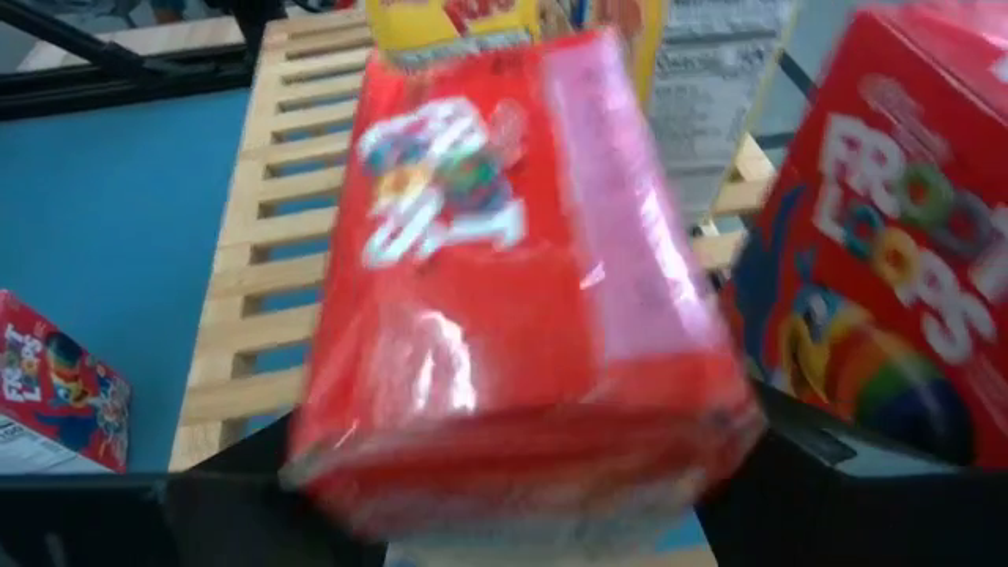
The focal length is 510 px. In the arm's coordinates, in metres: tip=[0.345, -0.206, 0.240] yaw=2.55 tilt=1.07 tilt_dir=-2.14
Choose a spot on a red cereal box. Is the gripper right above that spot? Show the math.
Red cereal box: at (504, 268)
Spot straight below the gripper: (549, 366)
Error right in the image ≈ -0.008 m
Error up in the image ≈ -0.014 m (measured parallel to the ground, though from here the point appears above the landing spot)
Image right, in the arm's axes = (cos(yaw), sin(yaw)) = (cos(2.55), sin(2.55)) = (-0.830, 0.558)
Image up, in the arm's axes = (-sin(yaw), cos(yaw)) = (-0.558, -0.830)
Move = error right × image right + error up × image up = -0.008 × (-0.830, 0.558) + (-0.014) × (-0.558, -0.830) = (0.014, 0.007) m
Goal = tip + move = (0.345, -0.206) + (0.014, 0.007) = (0.359, -0.199) m
Distance to move = √(0.014² + 0.007²) = 0.016 m
Lined up (within 0.02 m)? 0.016 < 0.02, so yes
